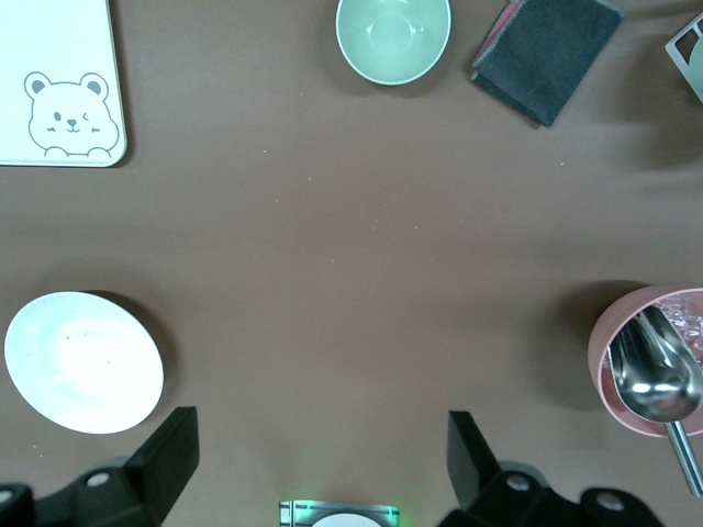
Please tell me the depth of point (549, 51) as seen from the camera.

Around 477 mm.

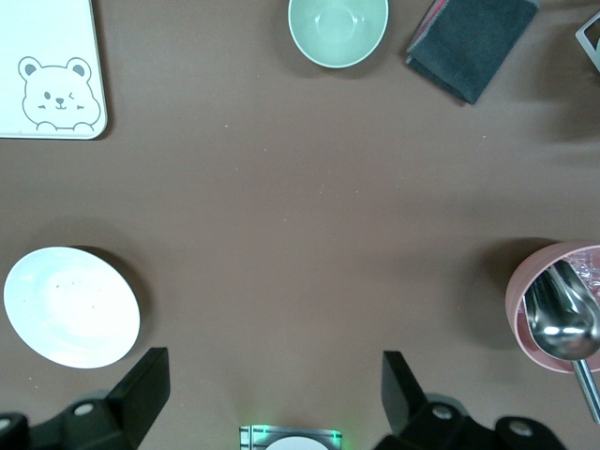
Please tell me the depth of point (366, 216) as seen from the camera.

Around 561 mm.

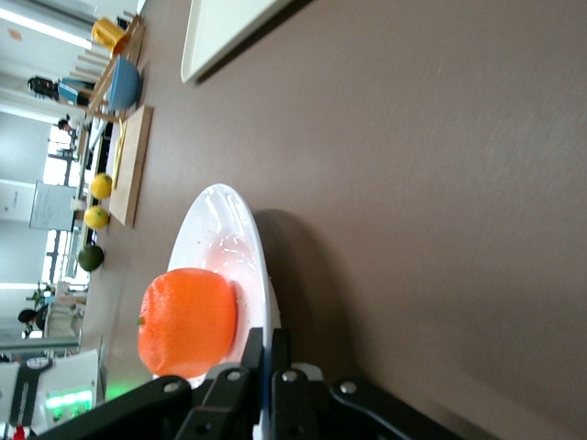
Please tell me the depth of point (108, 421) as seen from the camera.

Around 96 mm.

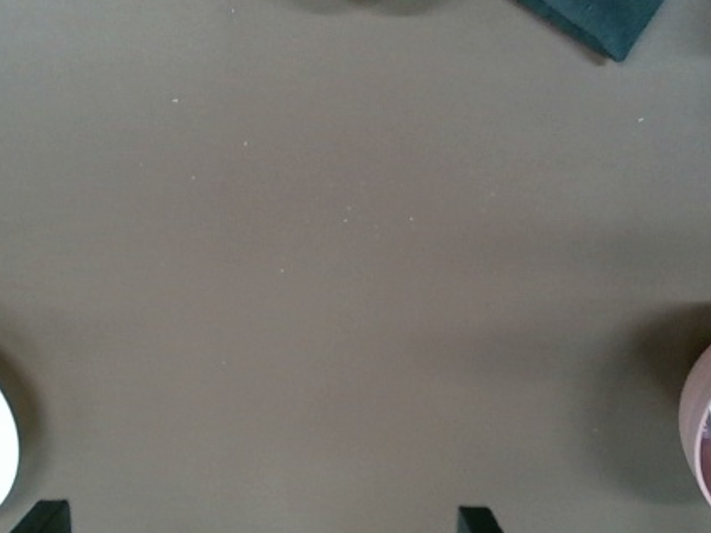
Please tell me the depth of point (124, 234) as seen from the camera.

Around 554 mm.

